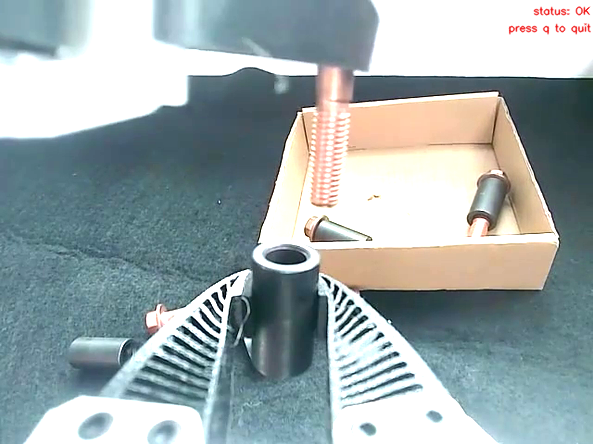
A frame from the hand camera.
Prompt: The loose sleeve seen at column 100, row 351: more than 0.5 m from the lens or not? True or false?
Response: false

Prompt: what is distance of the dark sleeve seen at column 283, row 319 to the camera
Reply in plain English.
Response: 0.118 m, roughly.

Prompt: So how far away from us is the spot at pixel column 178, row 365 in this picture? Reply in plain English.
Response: It's roughly 0.091 m from the lens.

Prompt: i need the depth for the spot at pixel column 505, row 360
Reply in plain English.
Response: Somewhere near 0.215 m.

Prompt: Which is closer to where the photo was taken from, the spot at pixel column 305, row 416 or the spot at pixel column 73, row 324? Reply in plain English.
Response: The spot at pixel column 305, row 416 is nearer.

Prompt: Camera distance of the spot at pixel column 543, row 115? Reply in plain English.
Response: The depth is 0.362 m.

